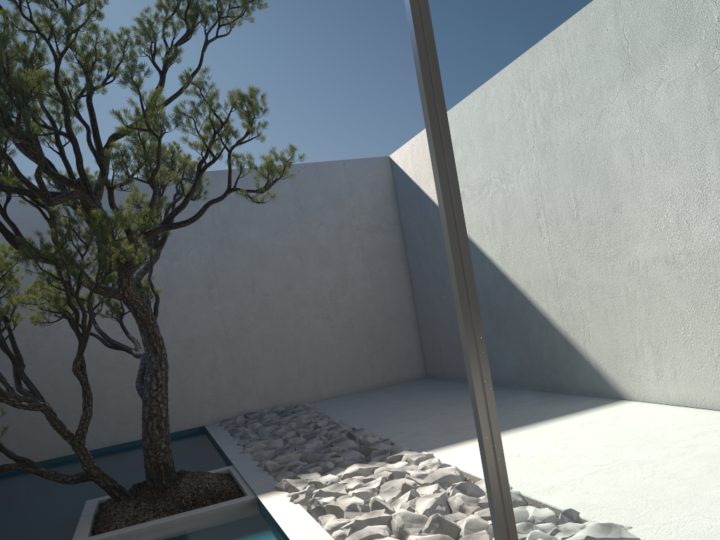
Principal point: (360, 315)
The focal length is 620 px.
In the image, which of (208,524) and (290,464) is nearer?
(208,524)

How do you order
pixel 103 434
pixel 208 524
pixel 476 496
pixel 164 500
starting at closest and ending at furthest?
1. pixel 476 496
2. pixel 208 524
3. pixel 164 500
4. pixel 103 434

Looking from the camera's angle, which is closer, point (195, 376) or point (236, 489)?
point (236, 489)

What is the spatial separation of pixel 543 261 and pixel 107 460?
554 centimetres

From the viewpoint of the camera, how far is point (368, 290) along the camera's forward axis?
745cm

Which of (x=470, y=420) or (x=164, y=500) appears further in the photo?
(x=470, y=420)

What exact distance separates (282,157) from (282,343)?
4.17 meters

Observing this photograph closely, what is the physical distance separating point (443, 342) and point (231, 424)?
8.20 ft

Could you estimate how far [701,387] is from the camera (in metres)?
1.46

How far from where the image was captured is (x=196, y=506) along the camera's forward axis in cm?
362

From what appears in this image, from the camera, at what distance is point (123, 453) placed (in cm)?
612

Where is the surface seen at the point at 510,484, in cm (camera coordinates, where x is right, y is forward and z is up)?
(31, 128, -35)

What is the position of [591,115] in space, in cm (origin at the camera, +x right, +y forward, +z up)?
(52, 139, 44)

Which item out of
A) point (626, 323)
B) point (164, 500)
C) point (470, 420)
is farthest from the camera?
point (470, 420)

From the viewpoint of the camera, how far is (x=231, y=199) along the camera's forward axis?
22.8 feet

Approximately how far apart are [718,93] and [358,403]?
5211 mm

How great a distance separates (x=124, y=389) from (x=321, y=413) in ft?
6.97

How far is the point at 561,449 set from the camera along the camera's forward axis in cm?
132

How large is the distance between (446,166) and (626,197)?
46cm

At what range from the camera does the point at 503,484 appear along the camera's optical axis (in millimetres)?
1257

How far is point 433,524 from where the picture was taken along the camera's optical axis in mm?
2580

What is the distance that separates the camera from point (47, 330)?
20.6 ft

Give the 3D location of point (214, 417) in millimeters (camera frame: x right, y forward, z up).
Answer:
(-1594, 6793, -1116)
